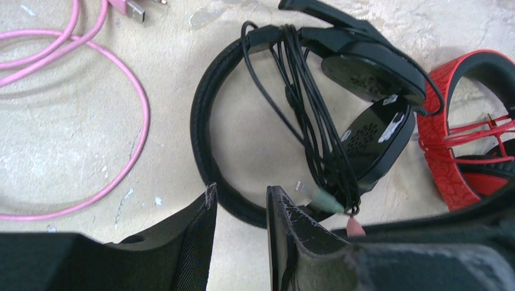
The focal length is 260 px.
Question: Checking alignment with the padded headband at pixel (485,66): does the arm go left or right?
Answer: right

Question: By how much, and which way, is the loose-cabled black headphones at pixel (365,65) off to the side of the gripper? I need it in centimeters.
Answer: 7.8 centimeters to the right

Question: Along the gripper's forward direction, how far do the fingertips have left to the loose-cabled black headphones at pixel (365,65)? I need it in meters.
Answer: 0.077 meters

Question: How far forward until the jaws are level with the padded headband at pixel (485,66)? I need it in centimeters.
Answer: 17.7 centimeters

